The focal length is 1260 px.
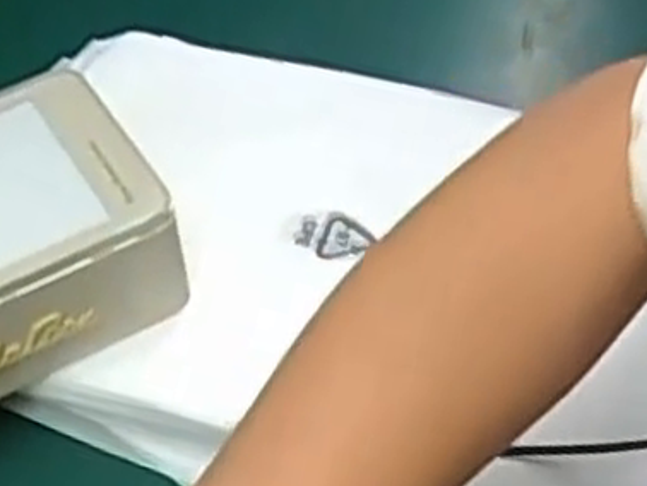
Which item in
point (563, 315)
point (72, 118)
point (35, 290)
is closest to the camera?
point (563, 315)

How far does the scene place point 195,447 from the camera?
46.9 centimetres

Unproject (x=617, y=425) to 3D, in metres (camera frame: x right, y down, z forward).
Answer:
(0.112, 0.070, 0.478)

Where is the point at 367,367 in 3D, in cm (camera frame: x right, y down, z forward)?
(1.0, 3.0, 29.9)

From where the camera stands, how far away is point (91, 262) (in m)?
0.46

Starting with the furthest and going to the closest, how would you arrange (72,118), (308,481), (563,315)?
(72,118) → (563,315) → (308,481)

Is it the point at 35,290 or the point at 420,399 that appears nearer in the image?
the point at 420,399

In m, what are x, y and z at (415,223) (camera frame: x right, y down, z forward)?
(0.025, -0.005, 0.342)

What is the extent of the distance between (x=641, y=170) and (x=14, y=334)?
0.24 m

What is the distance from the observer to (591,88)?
355 millimetres

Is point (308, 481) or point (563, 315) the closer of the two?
point (308, 481)

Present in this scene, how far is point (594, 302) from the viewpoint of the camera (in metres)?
0.33

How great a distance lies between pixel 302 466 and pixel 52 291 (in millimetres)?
194

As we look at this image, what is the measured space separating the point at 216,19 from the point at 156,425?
139.6 cm

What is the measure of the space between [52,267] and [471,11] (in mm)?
1701

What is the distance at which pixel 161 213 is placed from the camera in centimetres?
46.6

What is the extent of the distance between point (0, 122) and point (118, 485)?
0.15 metres

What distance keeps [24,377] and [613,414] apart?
0.22 meters

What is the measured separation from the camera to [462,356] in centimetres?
30.4

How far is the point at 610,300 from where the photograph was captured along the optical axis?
33.0cm

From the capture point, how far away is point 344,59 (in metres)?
2.03

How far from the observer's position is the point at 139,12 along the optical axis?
5.693ft
